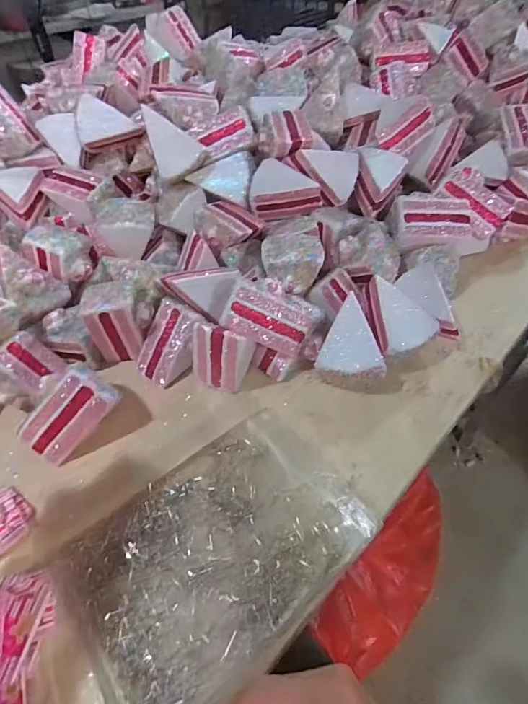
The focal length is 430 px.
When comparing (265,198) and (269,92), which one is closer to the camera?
(265,198)

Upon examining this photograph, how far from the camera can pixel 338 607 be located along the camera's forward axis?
94.3 cm

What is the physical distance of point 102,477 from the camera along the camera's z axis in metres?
0.407

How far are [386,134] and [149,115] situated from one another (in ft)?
1.037

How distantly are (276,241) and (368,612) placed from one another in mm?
921

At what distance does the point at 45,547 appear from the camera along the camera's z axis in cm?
35.5

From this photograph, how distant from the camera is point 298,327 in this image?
0.448 meters

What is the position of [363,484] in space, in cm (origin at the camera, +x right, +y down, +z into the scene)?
(9.1, 12.1, 39.0)

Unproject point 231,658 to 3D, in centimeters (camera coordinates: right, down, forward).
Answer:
(-2.3, 21.7, 30.1)

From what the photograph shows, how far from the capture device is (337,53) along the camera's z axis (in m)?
0.717

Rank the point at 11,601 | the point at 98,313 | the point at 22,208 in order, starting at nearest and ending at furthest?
the point at 11,601 → the point at 98,313 → the point at 22,208

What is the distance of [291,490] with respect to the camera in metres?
0.389

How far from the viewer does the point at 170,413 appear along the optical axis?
0.455 meters

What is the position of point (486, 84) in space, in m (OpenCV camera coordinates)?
(0.400, -0.480, 0.765)

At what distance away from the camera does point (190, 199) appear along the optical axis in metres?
0.569

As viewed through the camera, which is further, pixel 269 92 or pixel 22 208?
pixel 269 92

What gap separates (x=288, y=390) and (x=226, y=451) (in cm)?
9.9

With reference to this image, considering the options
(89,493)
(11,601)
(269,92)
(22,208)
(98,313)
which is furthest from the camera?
(269,92)

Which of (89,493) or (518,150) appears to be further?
(518,150)

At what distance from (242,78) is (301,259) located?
41.3cm

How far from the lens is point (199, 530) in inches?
14.30

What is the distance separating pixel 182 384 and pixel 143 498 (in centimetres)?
13.3

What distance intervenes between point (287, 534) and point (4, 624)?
0.219 metres
